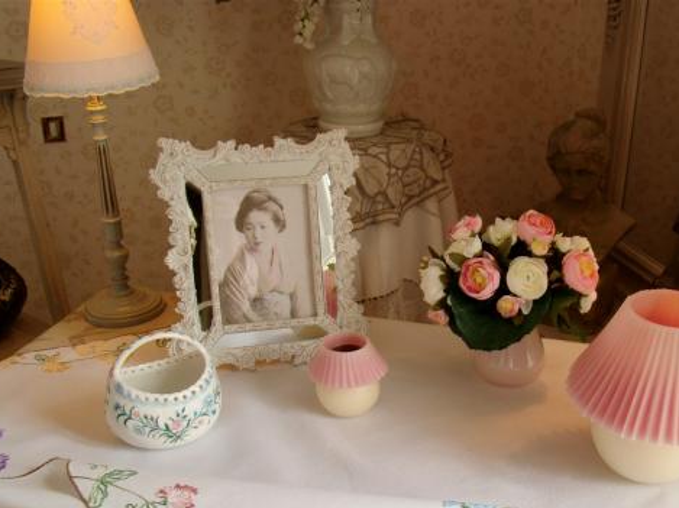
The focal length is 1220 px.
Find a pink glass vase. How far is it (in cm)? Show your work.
Position in the image: (511, 362)
Opposite edges: (478, 372), (543, 352)
Apparent size = sqrt((543 - 478)**2 + (372 - 352)**2) = 68 px
Real size ~ 7.4 cm
Distance from the camera = focal length * real size / apparent size = 1220 * 7.4 / 68 = 132.8 cm
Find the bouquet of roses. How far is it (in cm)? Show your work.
Position in the image: (508, 280)
Opposite edges: (422, 288), (597, 271)
Apparent size = sqrt((597 - 422)**2 + (288 - 271)**2) = 176 px
Real size ~ 18.1 cm
Distance from the camera = focal length * real size / apparent size = 1220 * 18.1 / 176 = 125.5 cm
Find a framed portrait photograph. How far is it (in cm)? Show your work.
Position in the image: (261, 243)
Opposite edges: (243, 145), (281, 359)
Apparent size = sqrt((281 - 243)**2 + (359 - 145)**2) = 217 px
Real size ~ 23.9 cm
Distance from the camera = focal length * real size / apparent size = 1220 * 23.9 / 217 = 134.4 cm
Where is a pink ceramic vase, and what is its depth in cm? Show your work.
Position in the image: (346, 374)
Opposite edges: (343, 333), (351, 416)
Apparent size = sqrt((351 - 343)**2 + (416 - 333)**2) = 83 px
Real size ~ 8.7 cm
Distance from the camera = focal length * real size / apparent size = 1220 * 8.7 / 83 = 127.9 cm
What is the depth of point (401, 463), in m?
1.23
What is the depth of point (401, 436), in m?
1.27
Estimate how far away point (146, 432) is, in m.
1.22
